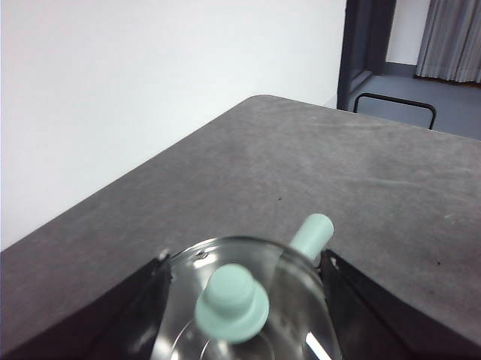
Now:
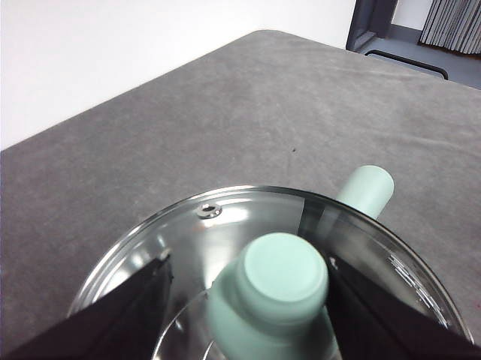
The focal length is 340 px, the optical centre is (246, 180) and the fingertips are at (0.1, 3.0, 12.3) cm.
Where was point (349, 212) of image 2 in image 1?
[289, 251]
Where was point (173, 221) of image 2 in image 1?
[178, 264]
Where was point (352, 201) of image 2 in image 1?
[298, 242]
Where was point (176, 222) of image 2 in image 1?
[180, 264]
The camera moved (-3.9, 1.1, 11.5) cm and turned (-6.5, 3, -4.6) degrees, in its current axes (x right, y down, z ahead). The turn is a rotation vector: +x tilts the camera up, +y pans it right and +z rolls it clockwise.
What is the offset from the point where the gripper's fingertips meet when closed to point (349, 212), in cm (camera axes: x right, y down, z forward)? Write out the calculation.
In image 1: (289, 251)
Lens distortion: small
With the camera's turn undone = (289, 251) rotated by (6.5, -3, 4.6) degrees = (266, 214)
Shift in x = 266 − 349 = -83 px
Pixels from centre = 266 − 246 = 20 px
Depth = (focal length × move right − pixels from centre × move ahead) ÷ shift = (340 × (-3.9) − 20 × 11.5) ÷ (-83) = (-1326 − 230) ÷ (-83) = -1556 ÷ (-83) = 18.7 cm
Right of the camera = (x − centre x) × depth ÷ focal length = (349 − 246) × 18.7 ÷ 340 = 5.7 cm
Down from the camera = (y − centre y) × depth ÷ focal length = (212 − 180) × 18.7 ÷ 340 = 1.8 cm
Offset = (right, down, depth) − fingertips = (5.7, 1.8, 18.7) − (0.1, 3.0, 12.3) = (5.6, -1.2, 6.4) cm
Would the fingertips close on that exact spot? no
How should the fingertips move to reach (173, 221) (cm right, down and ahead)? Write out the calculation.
In image 1: (178, 264)
Lens distortion: small, but the shift is too small to rely on once the turn is undone
Estimated depth ≈ 17.7 cm
Right of the camera = (x − centre x) × depth ÷ focal length = (173 − 246) × 17.7 ÷ 340 = -3.8 cm
Down from the camera = (y − centre y) × depth ÷ focal length = (221 − 180) × 17.7 ÷ 340 = 2.1 cm
Offset = (right, down, depth) − fingertips = (-3.8, 2.1, 17.7) − (0.1, 3.0, 12.3) = (-3.9, -0.9, 5.4) cm
Would the fingertips close on that exact spot? no
